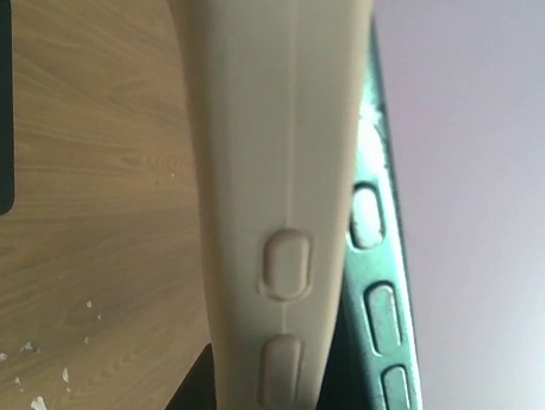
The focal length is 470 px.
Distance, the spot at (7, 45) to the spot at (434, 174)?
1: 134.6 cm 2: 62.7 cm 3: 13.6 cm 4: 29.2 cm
2
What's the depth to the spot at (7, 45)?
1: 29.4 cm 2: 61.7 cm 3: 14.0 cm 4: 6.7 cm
1
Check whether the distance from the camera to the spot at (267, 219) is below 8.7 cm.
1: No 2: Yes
2
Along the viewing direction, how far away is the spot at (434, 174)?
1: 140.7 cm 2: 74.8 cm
2
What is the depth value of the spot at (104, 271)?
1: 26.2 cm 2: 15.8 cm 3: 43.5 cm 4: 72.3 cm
3
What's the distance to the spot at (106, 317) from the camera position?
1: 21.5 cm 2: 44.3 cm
2
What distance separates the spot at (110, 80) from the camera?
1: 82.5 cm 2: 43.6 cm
2
